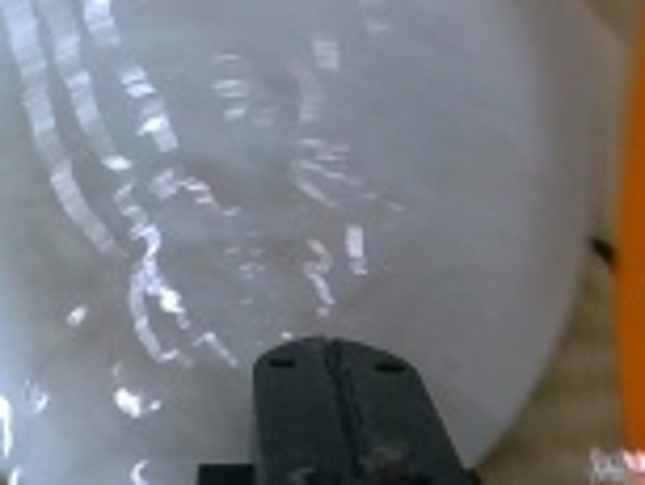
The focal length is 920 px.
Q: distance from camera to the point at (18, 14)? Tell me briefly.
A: It's about 13 centimeters away.
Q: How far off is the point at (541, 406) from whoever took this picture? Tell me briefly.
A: Looks like 12 centimeters.
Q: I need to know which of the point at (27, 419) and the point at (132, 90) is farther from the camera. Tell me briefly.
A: The point at (132, 90) sits farther back.
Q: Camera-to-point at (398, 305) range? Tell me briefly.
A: 12 centimeters or so.
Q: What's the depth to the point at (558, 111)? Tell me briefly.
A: Approximately 14 centimeters.
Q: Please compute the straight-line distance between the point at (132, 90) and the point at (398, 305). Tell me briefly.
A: 5 centimeters
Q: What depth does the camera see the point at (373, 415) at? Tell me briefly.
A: 9 centimeters.
